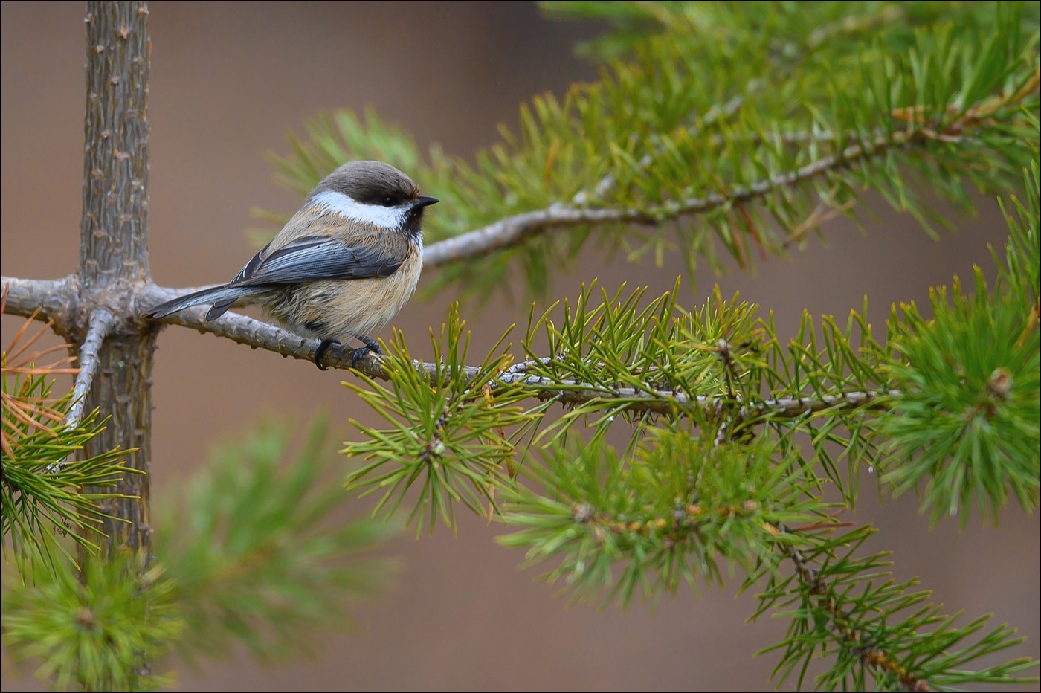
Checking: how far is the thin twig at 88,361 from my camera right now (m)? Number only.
0.43
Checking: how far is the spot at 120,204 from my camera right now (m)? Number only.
0.47
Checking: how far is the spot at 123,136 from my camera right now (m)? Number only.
0.47
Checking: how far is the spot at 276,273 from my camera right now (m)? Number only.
0.58
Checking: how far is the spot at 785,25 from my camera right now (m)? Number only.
0.62
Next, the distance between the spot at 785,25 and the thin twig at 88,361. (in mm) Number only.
384
